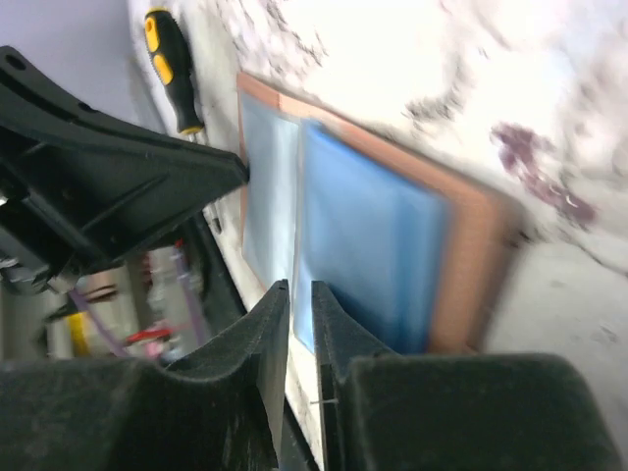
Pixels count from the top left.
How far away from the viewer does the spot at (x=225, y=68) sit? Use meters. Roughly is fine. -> It's roughly 0.21 meters from the lens.
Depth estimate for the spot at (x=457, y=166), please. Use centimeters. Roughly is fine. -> 9 centimeters.
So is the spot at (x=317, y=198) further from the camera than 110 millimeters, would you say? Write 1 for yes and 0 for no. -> 1
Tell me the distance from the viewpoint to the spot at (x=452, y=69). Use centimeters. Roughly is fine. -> I'd say 8 centimeters.
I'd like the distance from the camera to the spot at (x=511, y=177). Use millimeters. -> That's 77 millimeters.
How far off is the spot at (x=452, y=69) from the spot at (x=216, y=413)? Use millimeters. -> It comes to 81 millimeters.
